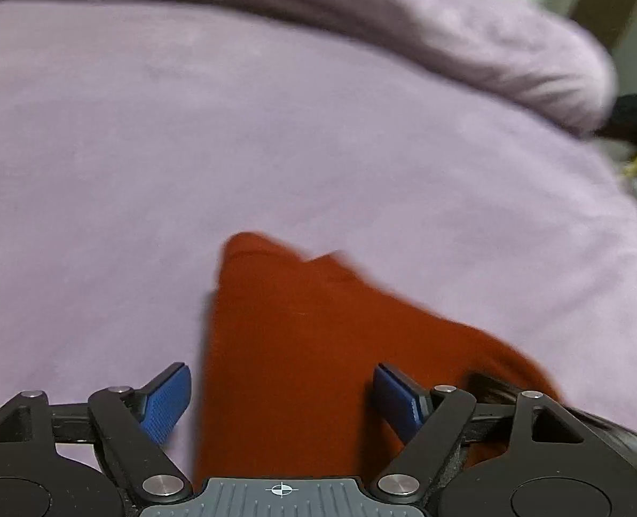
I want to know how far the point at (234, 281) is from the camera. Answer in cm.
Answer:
about 18.0 cm
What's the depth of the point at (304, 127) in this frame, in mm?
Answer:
about 378 mm
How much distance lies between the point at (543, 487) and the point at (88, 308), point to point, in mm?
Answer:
about 222 mm
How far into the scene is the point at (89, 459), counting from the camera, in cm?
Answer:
about 13.0 cm
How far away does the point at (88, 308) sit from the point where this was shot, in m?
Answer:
about 0.196 m
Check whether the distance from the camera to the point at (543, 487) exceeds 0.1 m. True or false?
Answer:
false
